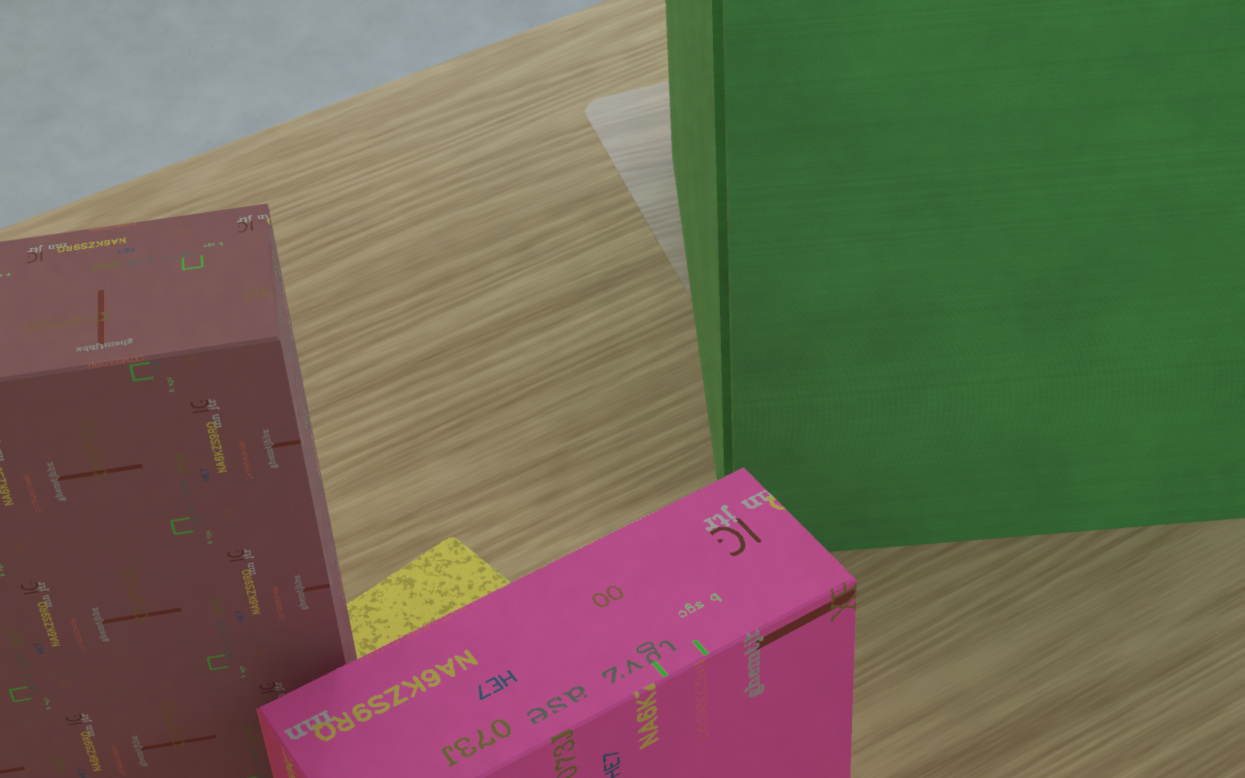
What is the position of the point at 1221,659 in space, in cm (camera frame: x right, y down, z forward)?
(23.0, 10.4, 85.6)

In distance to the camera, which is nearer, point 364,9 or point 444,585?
point 444,585

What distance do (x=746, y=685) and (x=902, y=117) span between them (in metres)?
0.230

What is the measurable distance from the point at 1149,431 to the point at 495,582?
26.2cm

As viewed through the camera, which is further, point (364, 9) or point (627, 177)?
point (364, 9)

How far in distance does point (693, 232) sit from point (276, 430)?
0.430m

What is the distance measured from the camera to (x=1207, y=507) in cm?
90.5

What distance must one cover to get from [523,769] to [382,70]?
179.3 centimetres

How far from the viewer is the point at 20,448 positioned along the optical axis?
55.6 cm

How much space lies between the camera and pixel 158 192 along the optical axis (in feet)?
3.650

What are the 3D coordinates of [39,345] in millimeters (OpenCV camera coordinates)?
(-144, -11, 549)

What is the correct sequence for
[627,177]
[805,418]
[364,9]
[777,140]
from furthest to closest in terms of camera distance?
[364,9] > [627,177] > [805,418] > [777,140]

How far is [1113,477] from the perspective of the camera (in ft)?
2.918

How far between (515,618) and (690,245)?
0.406 metres

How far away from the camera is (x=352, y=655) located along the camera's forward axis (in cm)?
68.1

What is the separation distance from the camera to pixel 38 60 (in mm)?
2365

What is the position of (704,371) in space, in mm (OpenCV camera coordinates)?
(36, -7, 969)

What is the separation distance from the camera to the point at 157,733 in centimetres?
63.5

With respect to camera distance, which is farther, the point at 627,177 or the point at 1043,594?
the point at 627,177

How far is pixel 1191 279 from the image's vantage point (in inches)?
32.37

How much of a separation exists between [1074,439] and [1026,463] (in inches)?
0.84

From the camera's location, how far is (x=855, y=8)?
73.4 cm

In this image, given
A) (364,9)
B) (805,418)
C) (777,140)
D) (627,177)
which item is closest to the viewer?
(777,140)
